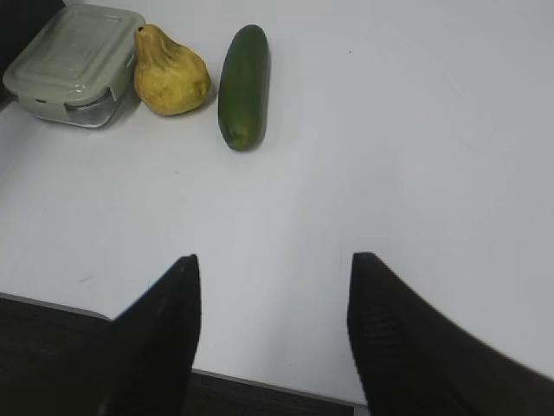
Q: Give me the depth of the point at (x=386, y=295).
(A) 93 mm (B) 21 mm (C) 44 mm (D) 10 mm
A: A
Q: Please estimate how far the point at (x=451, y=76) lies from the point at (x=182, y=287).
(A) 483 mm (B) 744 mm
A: A
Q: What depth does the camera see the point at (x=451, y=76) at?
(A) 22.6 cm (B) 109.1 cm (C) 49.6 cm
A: C
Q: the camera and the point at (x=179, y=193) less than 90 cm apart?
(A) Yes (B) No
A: A
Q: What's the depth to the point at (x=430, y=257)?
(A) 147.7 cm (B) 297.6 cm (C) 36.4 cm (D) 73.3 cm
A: C
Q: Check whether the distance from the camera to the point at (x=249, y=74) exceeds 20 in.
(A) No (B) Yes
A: A
